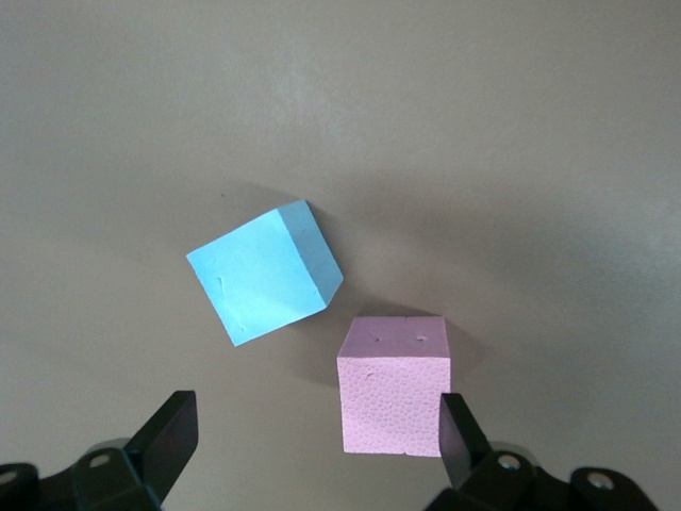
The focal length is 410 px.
The pink block at pixel column 394, row 385 sits, compared with the light blue block at pixel column 262, row 274, to the right in the photo.
Considering only the image's vertical axis, the way the light blue block at pixel column 262, row 274 lies from the pink block at pixel column 394, row 385 is up.
